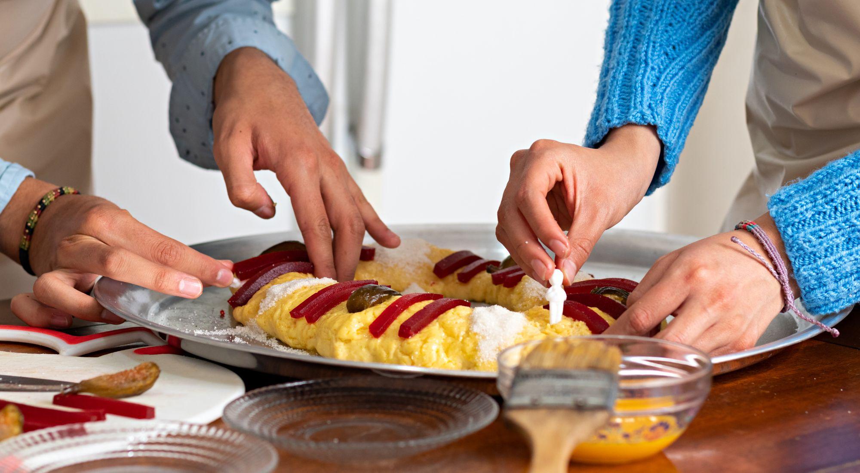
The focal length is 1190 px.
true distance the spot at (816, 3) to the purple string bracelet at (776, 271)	23.6 centimetres
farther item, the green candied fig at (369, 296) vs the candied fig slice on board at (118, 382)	The green candied fig
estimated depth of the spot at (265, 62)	103.8 centimetres
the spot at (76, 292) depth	83.7 centimetres
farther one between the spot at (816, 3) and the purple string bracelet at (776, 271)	The spot at (816, 3)
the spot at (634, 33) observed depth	91.4 centimetres
